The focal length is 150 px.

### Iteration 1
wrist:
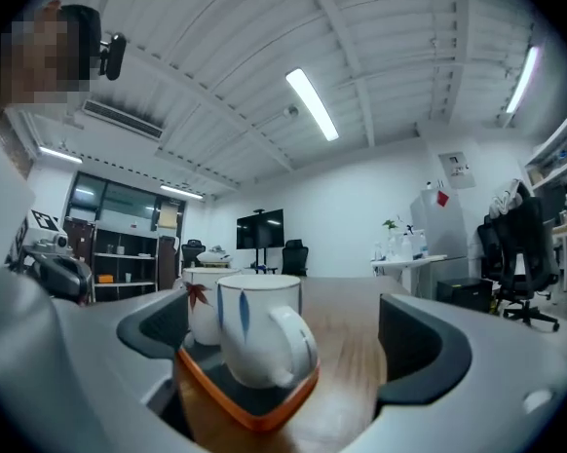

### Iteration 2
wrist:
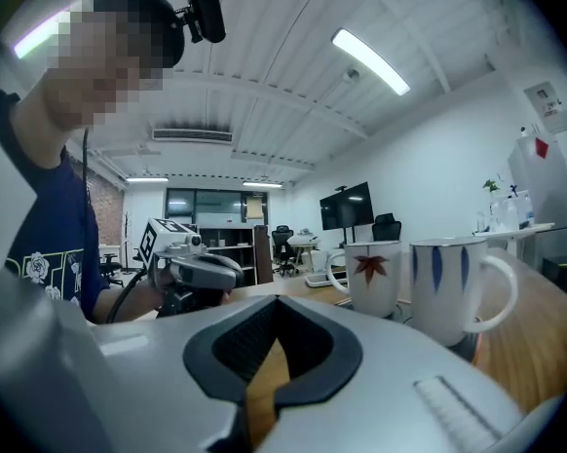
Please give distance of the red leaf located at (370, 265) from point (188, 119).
The 3D distance between the red leaf located at (370, 265) and point (188, 119) comes to 315 centimetres.
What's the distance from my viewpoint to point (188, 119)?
Point (188, 119) lies at roughly 193 centimetres from the camera.
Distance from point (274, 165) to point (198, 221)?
The distance of point (198, 221) from point (274, 165) is about 296 centimetres.
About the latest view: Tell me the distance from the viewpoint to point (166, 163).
The estimated depth of point (166, 163) from the camera is 303 centimetres.
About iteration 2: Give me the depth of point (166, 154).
Seen from the camera, point (166, 154) lies at a depth of 263 centimetres.
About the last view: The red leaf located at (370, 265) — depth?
The range from the camera to the red leaf located at (370, 265) is 15 centimetres.
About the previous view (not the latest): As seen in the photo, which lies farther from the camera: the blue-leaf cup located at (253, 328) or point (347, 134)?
Comparing point (347, 134) and the blue-leaf cup located at (253, 328), the more distant object is point (347, 134).
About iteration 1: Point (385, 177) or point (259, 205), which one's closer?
Of point (259, 205) and point (385, 177), the shallower in depth is point (385, 177).
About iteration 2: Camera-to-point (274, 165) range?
In camera coordinates, point (274, 165) has a depth of 358 centimetres.
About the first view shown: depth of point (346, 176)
Point (346, 176) has a depth from the camera of 254 centimetres.
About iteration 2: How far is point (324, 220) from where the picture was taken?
The distance from the camera to point (324, 220) is 331 centimetres.
